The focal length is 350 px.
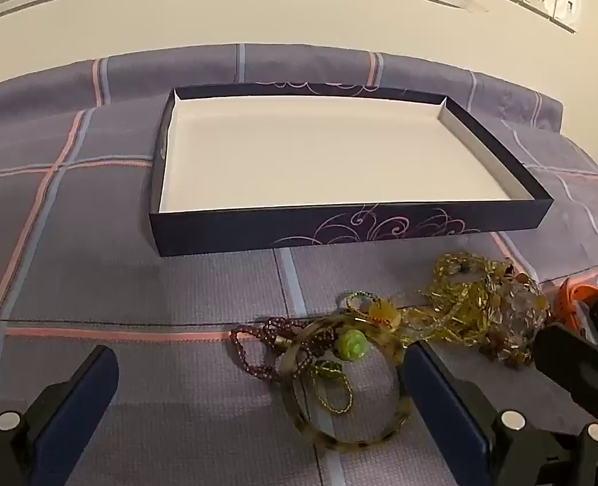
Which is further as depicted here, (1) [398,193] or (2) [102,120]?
(2) [102,120]

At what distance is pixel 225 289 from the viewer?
0.586 feet

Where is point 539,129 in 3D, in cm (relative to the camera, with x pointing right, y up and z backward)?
(37.0, 16.9, -42.1)

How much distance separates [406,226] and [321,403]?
4.80 inches

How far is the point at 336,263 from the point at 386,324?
52mm

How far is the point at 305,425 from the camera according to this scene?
134mm

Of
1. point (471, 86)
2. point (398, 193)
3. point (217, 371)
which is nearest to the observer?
point (217, 371)

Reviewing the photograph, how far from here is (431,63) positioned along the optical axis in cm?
42.1

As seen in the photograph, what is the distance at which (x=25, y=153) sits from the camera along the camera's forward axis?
0.246 metres

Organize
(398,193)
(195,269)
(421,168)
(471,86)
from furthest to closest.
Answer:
1. (471,86)
2. (421,168)
3. (398,193)
4. (195,269)

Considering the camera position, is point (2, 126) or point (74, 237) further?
point (2, 126)

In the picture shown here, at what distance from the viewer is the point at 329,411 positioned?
0.140 meters

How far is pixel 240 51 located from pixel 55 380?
0.377 meters

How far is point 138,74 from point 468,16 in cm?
45.2

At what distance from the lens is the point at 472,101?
453 mm

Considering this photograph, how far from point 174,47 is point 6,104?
23.4cm

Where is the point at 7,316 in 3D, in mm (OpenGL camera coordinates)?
(-159, -40, -141)

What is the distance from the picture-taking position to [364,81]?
0.410m

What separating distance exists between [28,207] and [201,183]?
0.134 metres

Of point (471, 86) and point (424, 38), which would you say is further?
point (471, 86)

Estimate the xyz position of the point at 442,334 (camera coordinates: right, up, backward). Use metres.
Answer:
(0.077, -0.047, -0.170)

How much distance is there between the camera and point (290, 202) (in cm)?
23.4

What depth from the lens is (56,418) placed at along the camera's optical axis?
2.34 inches
